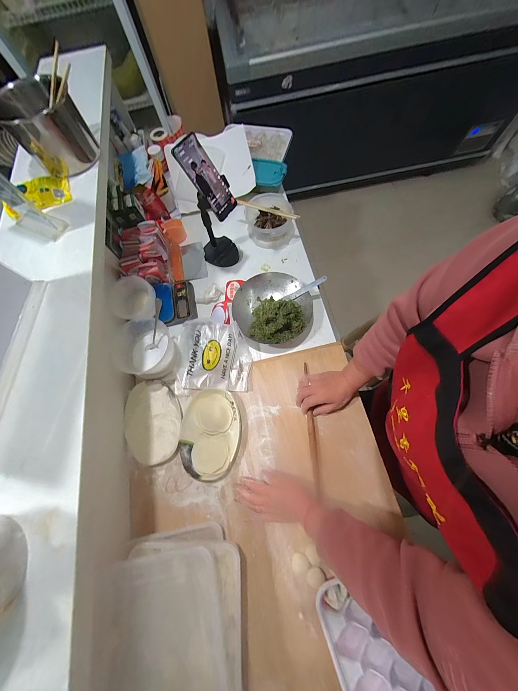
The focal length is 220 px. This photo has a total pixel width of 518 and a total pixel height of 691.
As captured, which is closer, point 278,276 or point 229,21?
point 278,276

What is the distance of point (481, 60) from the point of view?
1.162 m

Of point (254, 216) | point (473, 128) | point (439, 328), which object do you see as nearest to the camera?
point (439, 328)

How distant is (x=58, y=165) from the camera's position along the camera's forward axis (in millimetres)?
489

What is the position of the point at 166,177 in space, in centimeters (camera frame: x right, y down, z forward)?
(-35.6, -64.7, 86.6)

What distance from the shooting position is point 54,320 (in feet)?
1.266

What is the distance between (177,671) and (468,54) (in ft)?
7.785

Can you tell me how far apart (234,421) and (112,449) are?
0.890 ft

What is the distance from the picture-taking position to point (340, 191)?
1.892 metres

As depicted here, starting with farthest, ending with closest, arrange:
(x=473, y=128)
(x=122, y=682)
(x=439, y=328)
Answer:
1. (x=473, y=128)
2. (x=122, y=682)
3. (x=439, y=328)

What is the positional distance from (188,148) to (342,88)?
145.1cm

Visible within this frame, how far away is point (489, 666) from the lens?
0.181 m

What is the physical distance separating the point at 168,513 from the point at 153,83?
6.599 feet

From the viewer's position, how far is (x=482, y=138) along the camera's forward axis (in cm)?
162.0

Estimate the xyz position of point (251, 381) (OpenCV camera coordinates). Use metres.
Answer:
(-0.018, 0.093, 0.582)

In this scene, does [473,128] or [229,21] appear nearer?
[229,21]

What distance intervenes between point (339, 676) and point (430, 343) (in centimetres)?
57.9

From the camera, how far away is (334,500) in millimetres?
492

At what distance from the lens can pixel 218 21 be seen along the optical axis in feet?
3.810

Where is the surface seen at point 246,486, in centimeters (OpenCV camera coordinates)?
(-2.8, 30.7, 49.0)

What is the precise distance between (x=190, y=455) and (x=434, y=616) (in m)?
0.452

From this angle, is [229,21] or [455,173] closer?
[229,21]

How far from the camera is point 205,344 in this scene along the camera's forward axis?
642mm
